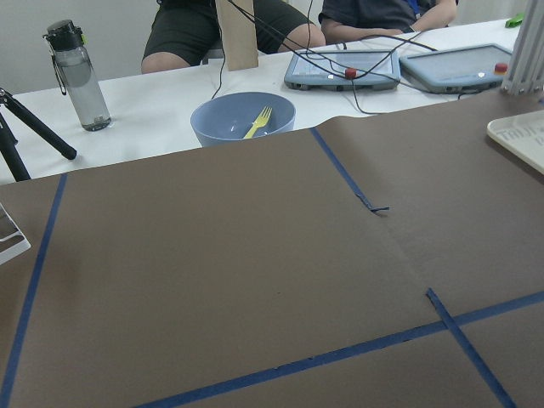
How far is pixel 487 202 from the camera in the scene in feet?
1.619

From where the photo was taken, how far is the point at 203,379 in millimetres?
344

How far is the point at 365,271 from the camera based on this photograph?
0.423m

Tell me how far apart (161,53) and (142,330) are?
41.42 inches

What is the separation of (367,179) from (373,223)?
0.090m

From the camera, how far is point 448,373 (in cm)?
33.3

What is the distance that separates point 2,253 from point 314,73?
0.808 m

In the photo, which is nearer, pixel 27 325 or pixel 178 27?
pixel 27 325

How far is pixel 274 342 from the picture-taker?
1.200 ft

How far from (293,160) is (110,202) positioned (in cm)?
26.8

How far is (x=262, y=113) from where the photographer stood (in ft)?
2.615

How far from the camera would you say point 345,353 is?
35.4 centimetres

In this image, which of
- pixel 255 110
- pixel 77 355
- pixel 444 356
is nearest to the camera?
pixel 444 356

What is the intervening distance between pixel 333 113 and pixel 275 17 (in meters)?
0.619

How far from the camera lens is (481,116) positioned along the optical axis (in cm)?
65.2

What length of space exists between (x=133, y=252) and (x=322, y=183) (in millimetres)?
261

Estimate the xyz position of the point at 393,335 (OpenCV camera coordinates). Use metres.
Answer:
(0.111, 0.119, 0.364)

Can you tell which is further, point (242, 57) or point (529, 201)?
point (242, 57)

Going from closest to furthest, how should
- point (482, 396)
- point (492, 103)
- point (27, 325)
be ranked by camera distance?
point (482, 396), point (27, 325), point (492, 103)

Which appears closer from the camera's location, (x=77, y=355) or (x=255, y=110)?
(x=77, y=355)

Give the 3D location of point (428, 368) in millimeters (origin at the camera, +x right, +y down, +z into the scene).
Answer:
(134, 139, 338)

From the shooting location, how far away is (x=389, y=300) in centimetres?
39.3

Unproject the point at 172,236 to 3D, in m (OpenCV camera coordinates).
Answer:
(-0.123, 0.037, 0.484)
